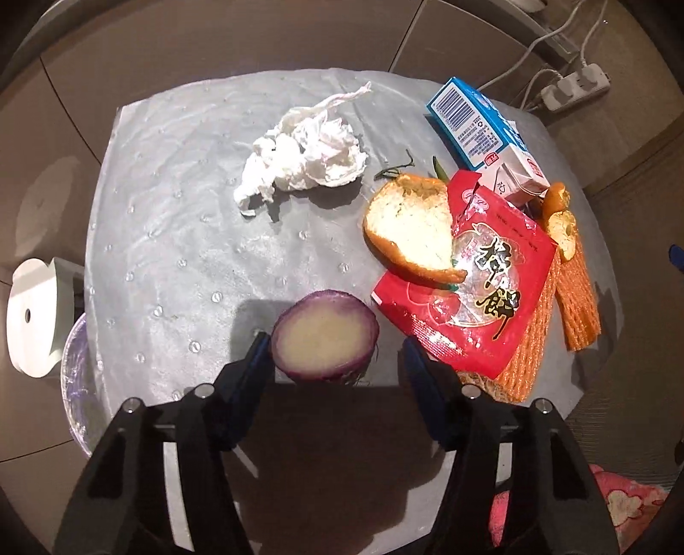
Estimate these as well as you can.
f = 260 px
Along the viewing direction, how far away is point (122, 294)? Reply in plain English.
Point (122, 294) sits 11.0 cm from the camera.

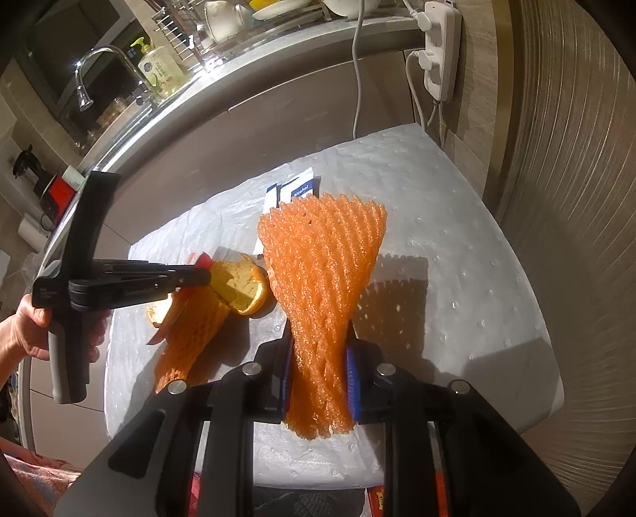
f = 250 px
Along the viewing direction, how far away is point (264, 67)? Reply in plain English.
Point (264, 67) sits 27.0 cm from the camera.

